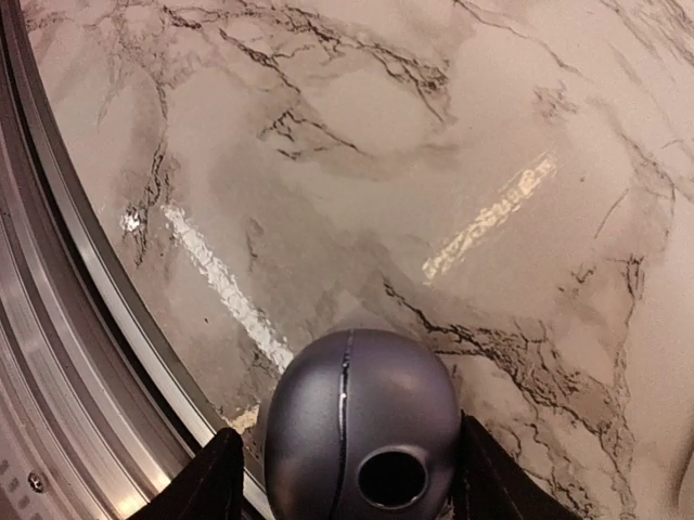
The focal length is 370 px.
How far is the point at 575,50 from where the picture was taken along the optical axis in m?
0.100

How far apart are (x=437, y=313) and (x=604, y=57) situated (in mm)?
112

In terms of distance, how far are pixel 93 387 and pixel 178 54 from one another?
0.429 ft

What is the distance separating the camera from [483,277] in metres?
0.099

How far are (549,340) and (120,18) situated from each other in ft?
0.708

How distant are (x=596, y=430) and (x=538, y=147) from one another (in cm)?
9.0

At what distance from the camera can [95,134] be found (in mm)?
124

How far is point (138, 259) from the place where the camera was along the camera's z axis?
115 millimetres

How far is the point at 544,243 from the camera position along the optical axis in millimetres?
97

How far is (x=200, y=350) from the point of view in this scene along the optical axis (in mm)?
109

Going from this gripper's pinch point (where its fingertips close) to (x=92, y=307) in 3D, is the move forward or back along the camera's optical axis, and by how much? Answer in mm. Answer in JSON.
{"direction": "forward", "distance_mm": 24}

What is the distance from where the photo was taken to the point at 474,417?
0.090 metres

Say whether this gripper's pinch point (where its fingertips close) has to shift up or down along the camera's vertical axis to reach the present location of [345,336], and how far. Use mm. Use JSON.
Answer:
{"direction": "up", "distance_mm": 33}

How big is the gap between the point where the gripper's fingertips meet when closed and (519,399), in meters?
0.052

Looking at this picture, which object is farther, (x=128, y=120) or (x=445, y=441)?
(x=128, y=120)

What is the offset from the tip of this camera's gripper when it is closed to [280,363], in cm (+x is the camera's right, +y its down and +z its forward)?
(-1.8, -2.1, 1.1)

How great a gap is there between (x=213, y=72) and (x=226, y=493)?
0.133 meters

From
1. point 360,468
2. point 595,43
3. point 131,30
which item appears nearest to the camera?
point 360,468

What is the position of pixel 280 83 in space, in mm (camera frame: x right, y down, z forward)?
(-19, -57, 114)

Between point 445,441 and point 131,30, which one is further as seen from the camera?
point 131,30

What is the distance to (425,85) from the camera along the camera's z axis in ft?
0.350

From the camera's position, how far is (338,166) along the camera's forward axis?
0.108m

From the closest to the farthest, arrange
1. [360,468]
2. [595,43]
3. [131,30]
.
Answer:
[360,468], [595,43], [131,30]

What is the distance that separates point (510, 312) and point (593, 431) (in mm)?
50

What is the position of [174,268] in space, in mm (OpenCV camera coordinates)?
(-53, 3, 113)

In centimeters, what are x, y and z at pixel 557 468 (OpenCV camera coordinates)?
(6.8, 6.5, 8.9)
